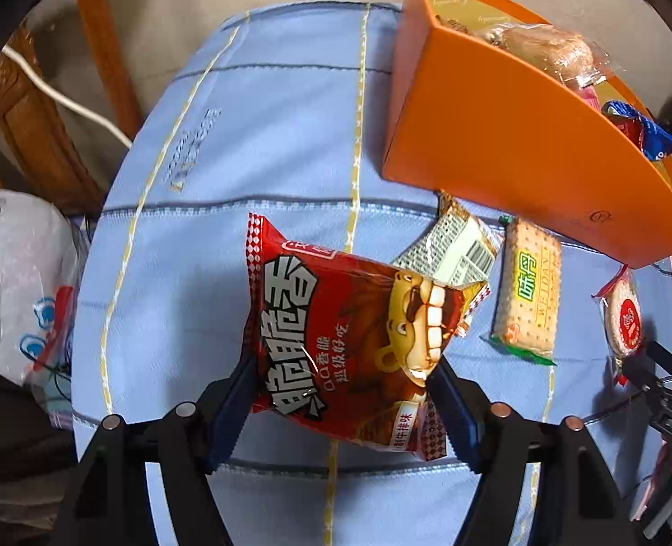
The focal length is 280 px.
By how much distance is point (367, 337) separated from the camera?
84mm

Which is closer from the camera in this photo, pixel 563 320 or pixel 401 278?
pixel 401 278

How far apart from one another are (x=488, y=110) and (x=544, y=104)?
0.028 meters

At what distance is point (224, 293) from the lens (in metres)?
0.129

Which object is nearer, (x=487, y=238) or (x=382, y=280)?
(x=382, y=280)

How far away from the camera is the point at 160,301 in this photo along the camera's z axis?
126mm

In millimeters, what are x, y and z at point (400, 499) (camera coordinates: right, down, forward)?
(32, 115, 104)

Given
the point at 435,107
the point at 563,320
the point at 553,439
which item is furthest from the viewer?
the point at 563,320

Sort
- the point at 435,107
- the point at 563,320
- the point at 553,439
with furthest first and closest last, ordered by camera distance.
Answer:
the point at 563,320 > the point at 435,107 > the point at 553,439

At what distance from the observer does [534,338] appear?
12.4 centimetres

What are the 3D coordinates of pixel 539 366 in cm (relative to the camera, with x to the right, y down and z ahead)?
(12.2, 5.5, 12.7)

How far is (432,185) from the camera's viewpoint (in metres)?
0.150

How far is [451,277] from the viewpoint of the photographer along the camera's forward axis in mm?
133

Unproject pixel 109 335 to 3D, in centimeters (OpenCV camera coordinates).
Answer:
(-13.1, 3.4, 11.8)

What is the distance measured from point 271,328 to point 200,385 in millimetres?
62

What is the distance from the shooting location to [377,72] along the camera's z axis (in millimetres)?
187

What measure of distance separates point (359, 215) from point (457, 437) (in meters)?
0.114

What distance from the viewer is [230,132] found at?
0.159 m

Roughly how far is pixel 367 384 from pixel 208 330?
0.271 ft

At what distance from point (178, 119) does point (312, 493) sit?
0.843 ft

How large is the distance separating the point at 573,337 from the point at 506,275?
0.075 metres

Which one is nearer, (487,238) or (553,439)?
(553,439)

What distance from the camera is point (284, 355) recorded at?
0.295 feet
